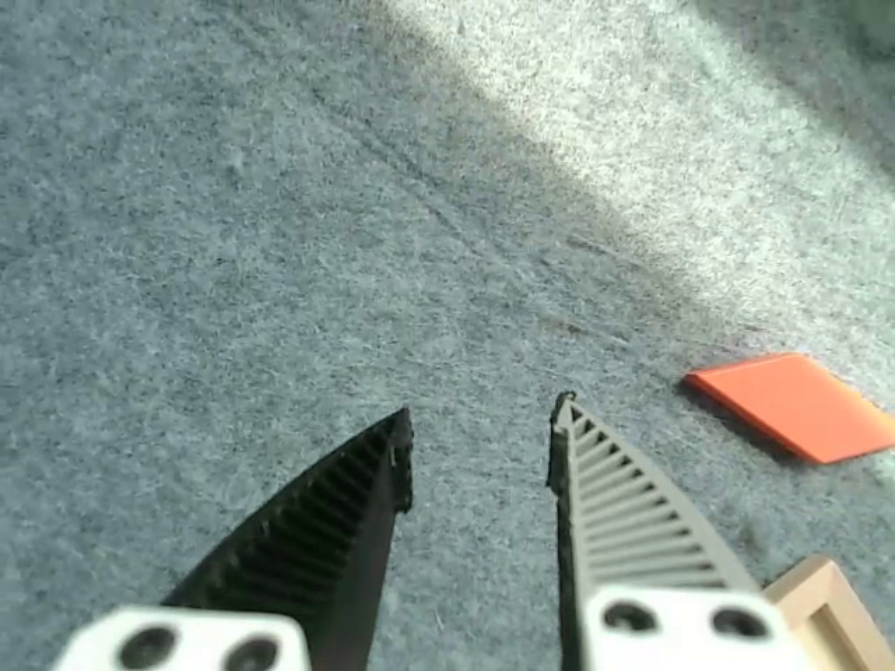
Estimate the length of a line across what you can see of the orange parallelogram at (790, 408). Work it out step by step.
True span ~ 2.6 cm
Opposite edges: (772, 438), (818, 366)
Span in the image = sqrt((818 - 772)**2 + (438 - 366)**2) = 85 px
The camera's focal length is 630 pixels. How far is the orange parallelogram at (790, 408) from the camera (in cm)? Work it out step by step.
Depth = focal length * true span / span in the image = 630 * 2.6 / 85 = 19.3 cm
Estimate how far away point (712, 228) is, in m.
0.201
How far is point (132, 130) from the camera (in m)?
0.180
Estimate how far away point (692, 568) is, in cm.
8.5
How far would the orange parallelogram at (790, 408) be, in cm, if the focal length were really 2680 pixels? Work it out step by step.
Depth = focal length * true span / span in the image = 2680 * 2.6 / 85 = 82.0 cm
